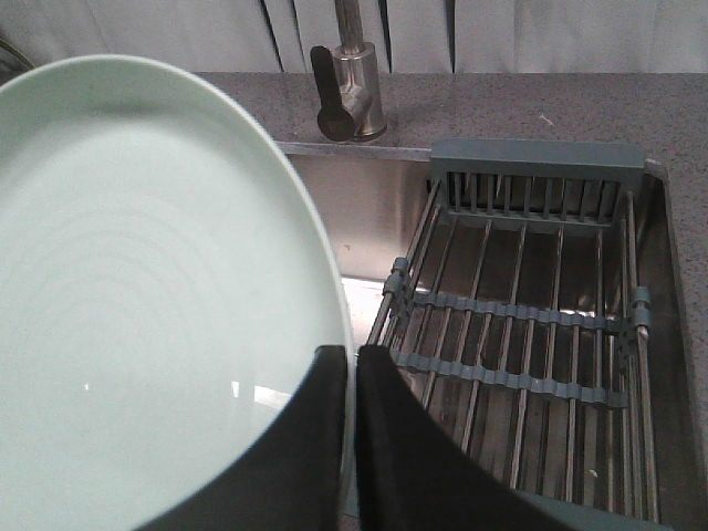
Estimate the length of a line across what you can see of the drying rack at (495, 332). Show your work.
Physical size ≈ 19.4 cm
Endpoints: (368, 338), (648, 327)
Apparent size = √((648 - 368)² + (338 - 327)²) = 280 px
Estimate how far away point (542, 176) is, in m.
0.531
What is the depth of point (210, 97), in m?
0.157
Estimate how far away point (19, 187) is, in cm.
18.9
